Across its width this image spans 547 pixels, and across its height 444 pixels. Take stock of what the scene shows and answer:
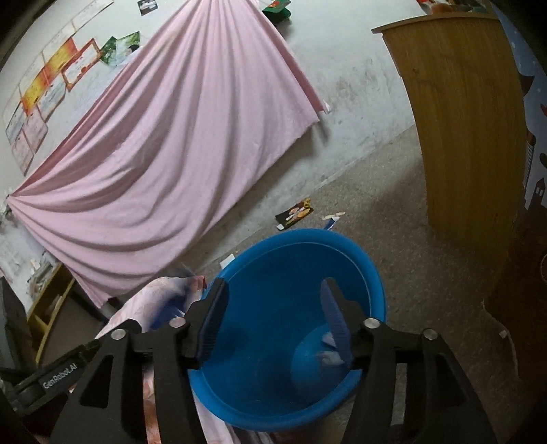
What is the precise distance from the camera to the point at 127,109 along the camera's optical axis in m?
0.699

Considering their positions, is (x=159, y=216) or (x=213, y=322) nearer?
(x=213, y=322)

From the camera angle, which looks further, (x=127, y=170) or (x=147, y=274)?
(x=147, y=274)

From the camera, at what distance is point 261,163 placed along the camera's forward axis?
39.44 inches

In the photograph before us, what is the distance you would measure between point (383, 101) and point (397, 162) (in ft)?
1.549

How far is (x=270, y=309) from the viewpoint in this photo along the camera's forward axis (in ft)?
1.190

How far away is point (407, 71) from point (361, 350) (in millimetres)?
599

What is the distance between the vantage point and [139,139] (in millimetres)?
789

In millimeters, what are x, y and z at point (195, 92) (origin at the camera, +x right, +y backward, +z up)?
(-354, -790, 632)

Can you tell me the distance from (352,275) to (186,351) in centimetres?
20.8

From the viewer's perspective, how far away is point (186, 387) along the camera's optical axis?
47 millimetres

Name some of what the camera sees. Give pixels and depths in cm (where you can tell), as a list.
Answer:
- wooden cabinet (465,113)
- bare concrete floor (393,239): 71.2 cm

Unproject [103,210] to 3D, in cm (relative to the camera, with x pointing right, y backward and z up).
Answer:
(-89.6, -85.2, 9.3)

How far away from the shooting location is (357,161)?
4.077 feet

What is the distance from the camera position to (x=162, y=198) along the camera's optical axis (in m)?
0.940

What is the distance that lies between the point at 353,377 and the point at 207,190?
0.971m

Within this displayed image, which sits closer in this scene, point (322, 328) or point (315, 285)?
point (315, 285)

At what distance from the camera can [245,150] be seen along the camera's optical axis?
0.952 metres
